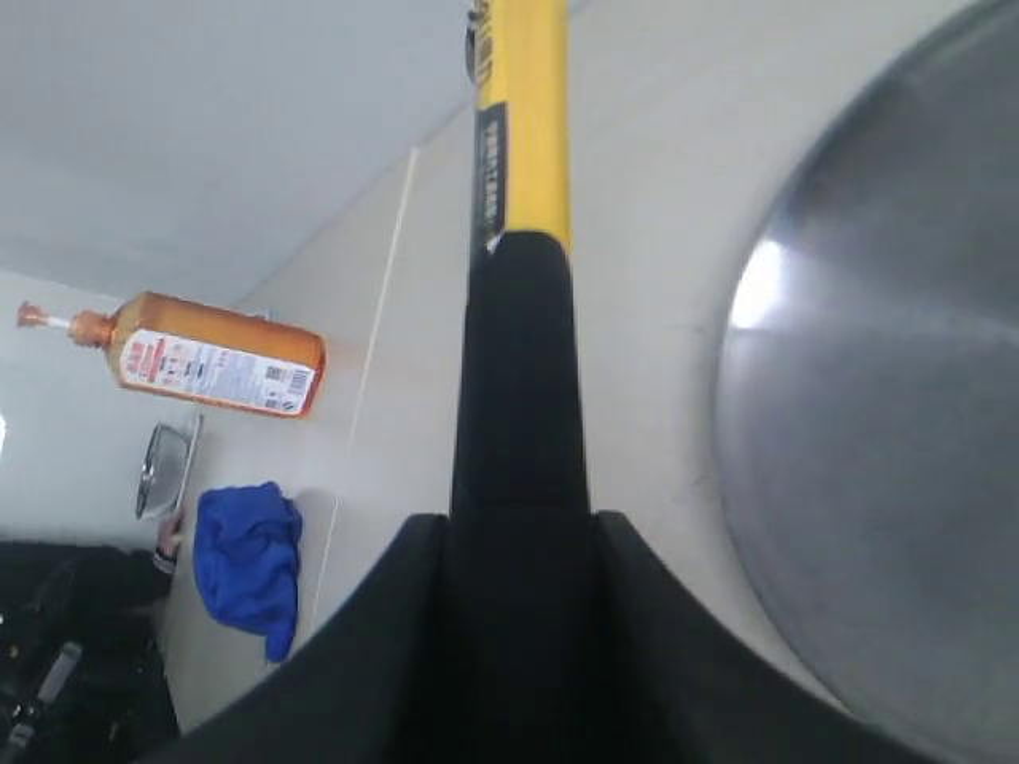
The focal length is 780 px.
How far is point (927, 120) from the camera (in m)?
0.238
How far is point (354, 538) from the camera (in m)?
0.632
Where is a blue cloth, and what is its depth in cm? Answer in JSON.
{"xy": [249, 526], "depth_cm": 76.6}
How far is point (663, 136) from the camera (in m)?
0.382
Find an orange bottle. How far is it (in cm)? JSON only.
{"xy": [167, 346], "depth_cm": 79.9}
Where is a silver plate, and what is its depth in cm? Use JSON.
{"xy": [868, 413], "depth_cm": 23.2}
